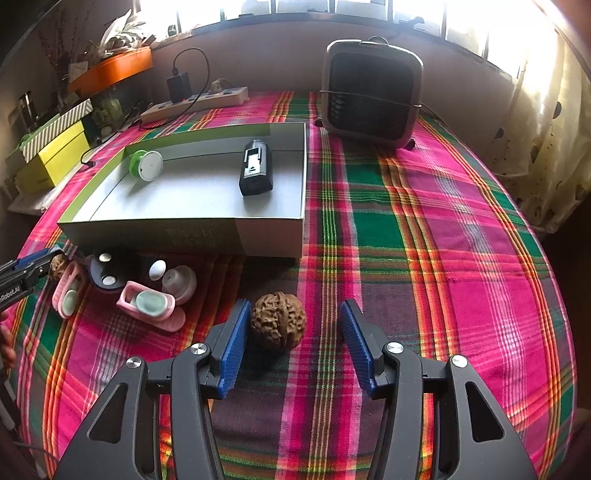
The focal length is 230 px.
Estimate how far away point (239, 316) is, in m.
0.10
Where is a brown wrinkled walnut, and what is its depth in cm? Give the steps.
Pixel: (277, 324)
Endpoints: (251, 316), (305, 325)
Span in the image = √((305 − 251)² + (325 − 316)²) = 55 px
Real span ≈ 2.6 cm
Depth = focal length × real span / span in the image = 230 × 2.6 / 55 = 10.9 cm
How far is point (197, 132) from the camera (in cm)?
21.7
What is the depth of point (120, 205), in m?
0.19
